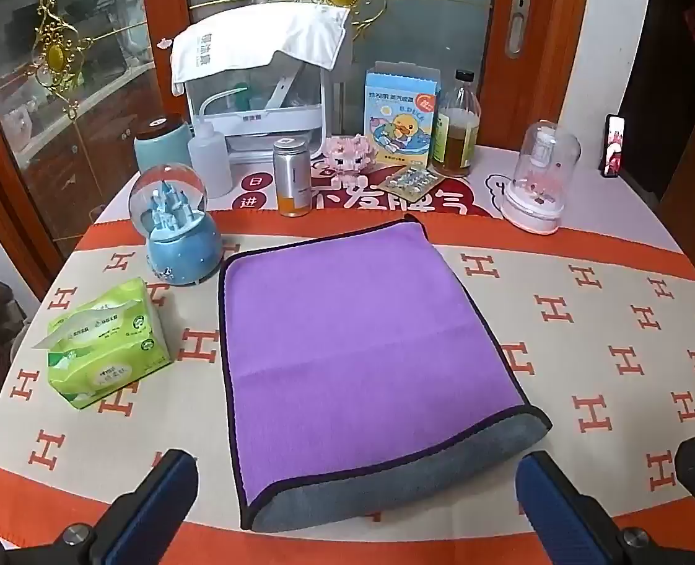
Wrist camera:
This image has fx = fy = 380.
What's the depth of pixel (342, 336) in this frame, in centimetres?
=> approximately 40.5 cm
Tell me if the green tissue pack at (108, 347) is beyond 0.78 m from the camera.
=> no
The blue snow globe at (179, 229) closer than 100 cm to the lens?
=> yes
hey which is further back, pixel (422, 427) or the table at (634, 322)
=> the table at (634, 322)
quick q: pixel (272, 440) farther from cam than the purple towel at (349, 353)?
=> no
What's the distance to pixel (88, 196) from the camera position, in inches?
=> approximately 44.9 in
